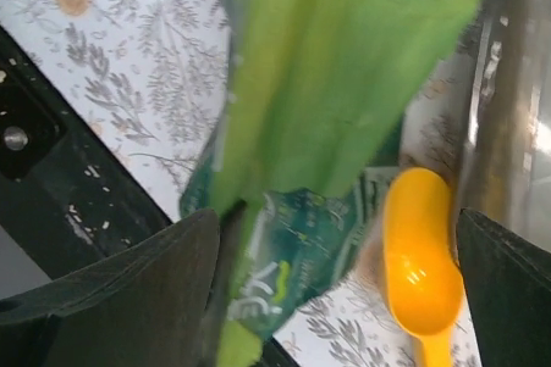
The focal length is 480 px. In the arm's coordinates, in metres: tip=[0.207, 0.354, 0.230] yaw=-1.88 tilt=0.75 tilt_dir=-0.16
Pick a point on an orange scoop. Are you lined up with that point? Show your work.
Orange scoop: pixel (423, 281)
Spot straight below the gripper: (361, 174)
Offset right in the image ≈ 0.034 m
Offset up in the image ≈ -0.091 m
Image right, in the arm's axes = (cos(yaw), sin(yaw)) = (cos(-1.88), sin(-1.88)) = (-0.304, -0.953)
Image up, in the arm's axes = (-sin(yaw), cos(yaw)) = (0.953, -0.304)
Move = offset right × image right + offset up × image up = 0.034 × (-0.304, -0.953) + (-0.091) × (0.953, -0.304) = (-0.097, -0.005) m
Target = tip + move = (0.207, 0.354) + (-0.097, -0.005) = (0.110, 0.349) m
Length of the move = √((-0.097)² + (-0.005)²) = 0.097 m
Lined up (within 0.02 m)? 0.097 ≥ 0.02, so no
